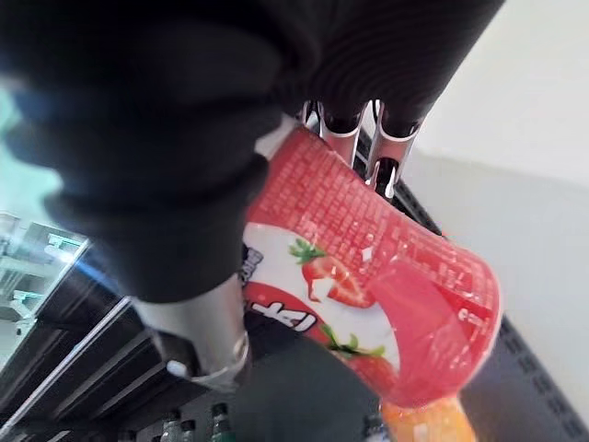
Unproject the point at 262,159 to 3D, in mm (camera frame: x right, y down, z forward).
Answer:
(-6, -17, 66)

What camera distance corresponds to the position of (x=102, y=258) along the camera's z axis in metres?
0.061

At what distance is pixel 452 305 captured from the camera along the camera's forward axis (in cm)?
9.1

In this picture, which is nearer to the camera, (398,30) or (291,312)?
(398,30)

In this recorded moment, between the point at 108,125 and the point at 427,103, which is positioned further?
the point at 427,103

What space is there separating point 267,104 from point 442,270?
0.078m

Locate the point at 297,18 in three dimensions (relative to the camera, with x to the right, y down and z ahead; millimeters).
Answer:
(2, -36, 47)

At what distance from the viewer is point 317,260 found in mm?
88

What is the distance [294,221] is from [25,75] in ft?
0.216

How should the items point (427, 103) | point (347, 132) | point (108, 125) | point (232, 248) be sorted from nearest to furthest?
point (108, 125) → point (232, 248) → point (427, 103) → point (347, 132)

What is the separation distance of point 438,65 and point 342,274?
6.2 centimetres

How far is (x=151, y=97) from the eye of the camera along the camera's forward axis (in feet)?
0.139

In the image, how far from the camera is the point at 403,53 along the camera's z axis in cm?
6.6

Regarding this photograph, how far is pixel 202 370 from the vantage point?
0.247 feet

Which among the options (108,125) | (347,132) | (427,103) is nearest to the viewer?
(108,125)

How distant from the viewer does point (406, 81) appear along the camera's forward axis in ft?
0.245

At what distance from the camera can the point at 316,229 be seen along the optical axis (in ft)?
0.291

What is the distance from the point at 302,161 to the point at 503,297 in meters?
0.332

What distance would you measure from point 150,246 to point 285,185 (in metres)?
0.045

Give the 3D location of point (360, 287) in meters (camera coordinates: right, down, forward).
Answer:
(0.023, 0.018, 0.089)

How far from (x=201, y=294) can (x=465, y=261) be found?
0.088m

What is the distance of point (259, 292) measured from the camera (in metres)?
0.089

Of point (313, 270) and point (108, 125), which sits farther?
point (313, 270)
